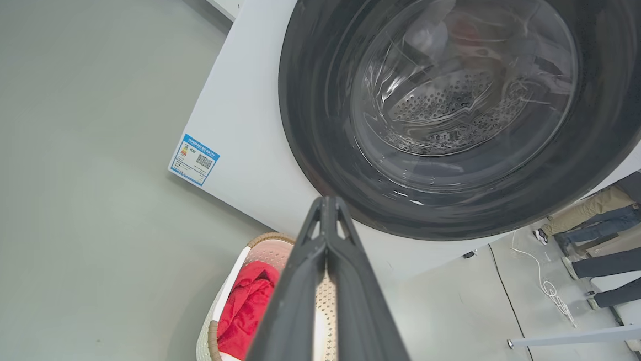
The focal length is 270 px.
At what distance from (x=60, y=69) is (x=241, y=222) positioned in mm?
486

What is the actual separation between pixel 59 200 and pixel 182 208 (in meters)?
0.190

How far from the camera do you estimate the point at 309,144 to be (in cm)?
41.3

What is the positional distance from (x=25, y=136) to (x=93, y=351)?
0.376 meters

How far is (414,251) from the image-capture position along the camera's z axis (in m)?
0.561

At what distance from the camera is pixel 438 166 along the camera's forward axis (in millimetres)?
465

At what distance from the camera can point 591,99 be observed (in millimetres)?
320

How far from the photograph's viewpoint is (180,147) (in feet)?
1.617

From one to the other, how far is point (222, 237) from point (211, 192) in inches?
3.80

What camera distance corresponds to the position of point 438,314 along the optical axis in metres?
0.866

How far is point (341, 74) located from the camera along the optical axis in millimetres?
360

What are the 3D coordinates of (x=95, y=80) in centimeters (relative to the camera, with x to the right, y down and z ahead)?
(-49.0, -21.9, 58.6)

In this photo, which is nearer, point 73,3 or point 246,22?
point 246,22

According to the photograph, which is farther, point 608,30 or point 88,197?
point 88,197

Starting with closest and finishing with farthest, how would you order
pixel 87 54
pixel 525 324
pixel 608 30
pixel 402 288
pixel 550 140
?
pixel 608 30, pixel 550 140, pixel 87 54, pixel 402 288, pixel 525 324

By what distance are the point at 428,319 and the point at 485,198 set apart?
565mm

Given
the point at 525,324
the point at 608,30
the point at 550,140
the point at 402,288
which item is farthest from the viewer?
the point at 525,324

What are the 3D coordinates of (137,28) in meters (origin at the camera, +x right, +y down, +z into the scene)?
(-0.509, -0.423, 0.758)

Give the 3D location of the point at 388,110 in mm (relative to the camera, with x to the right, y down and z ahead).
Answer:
(105, -109, 425)

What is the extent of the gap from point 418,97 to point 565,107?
0.625 feet

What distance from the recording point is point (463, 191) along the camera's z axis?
458 mm

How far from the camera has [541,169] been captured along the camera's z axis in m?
0.394

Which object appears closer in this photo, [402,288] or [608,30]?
[608,30]
